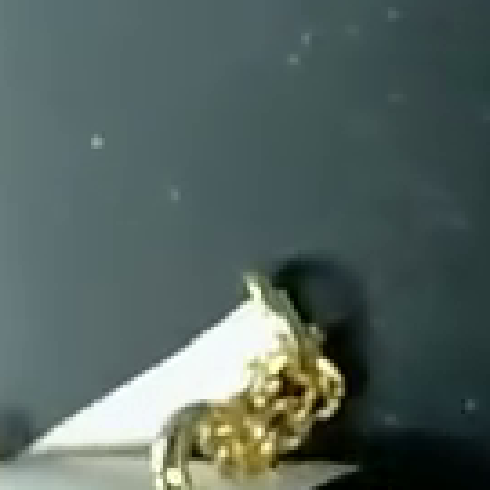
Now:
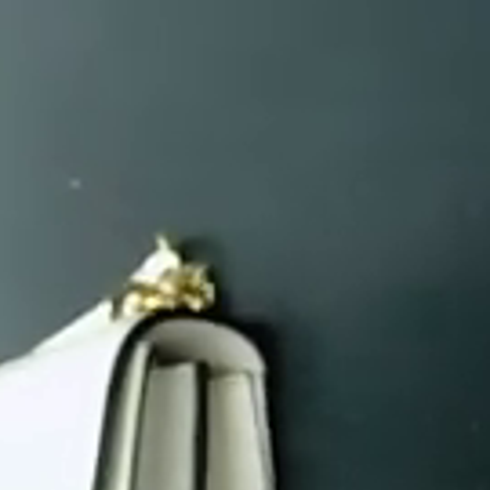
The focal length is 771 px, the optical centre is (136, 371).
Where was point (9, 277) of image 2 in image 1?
[33, 277]
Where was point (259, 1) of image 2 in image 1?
out of view
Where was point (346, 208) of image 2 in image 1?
out of view
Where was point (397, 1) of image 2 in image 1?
out of view
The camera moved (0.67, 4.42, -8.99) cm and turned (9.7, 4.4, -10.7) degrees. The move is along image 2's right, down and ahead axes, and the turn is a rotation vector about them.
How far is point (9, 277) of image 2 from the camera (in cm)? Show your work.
In image 1: (33, 277)
Lens distortion: small
Corrected for the turn = (33, 277) rotated by (-9.7, -4.4, 10.7) degrees = (-19, 384)
Parallax in y = 384 - 277 = 107 px
Pixels from centre = 384 - 371 = 13 px
Depth = (focal length · move down - pixels from centre · move ahead) / parallax = (771 · 4.42 - 13 · (-8.99)) / 107 = (3407.82 - (-116.87)) / 107 = 3524.69 / 107 = 32.9 cm
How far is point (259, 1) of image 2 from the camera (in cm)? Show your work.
In image 1: out of view, so can't triangulate
Depth ≈ 21.6 cm
